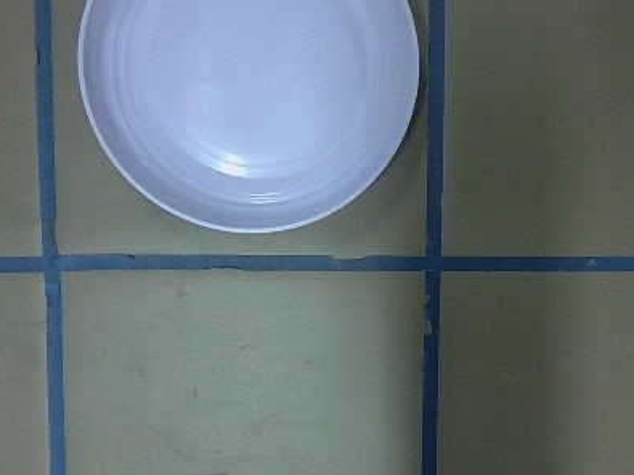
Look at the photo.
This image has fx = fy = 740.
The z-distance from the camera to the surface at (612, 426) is 47.8 centimetres.
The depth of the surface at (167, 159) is 46.8 centimetres.
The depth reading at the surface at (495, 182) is 46.4 centimetres.
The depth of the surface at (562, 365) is 47.5 centimetres.
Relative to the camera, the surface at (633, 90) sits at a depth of 45.1 centimetres.
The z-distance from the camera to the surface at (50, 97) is 48.0 centimetres.
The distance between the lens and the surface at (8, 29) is 47.7 centimetres.
